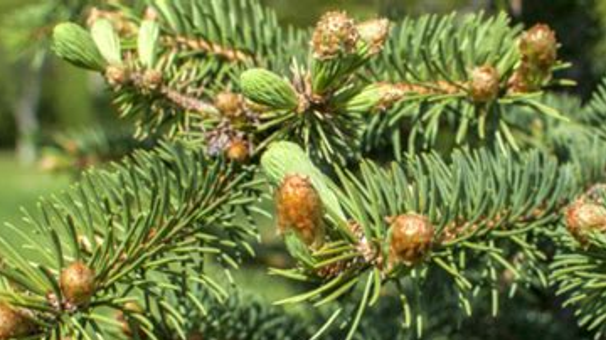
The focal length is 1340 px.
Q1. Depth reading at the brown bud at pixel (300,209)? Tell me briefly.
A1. Approximately 34.5 cm.

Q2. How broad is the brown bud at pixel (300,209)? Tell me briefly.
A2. 1.2 cm or so.

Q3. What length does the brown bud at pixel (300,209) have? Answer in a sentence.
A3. It comes to about 1.9 cm.

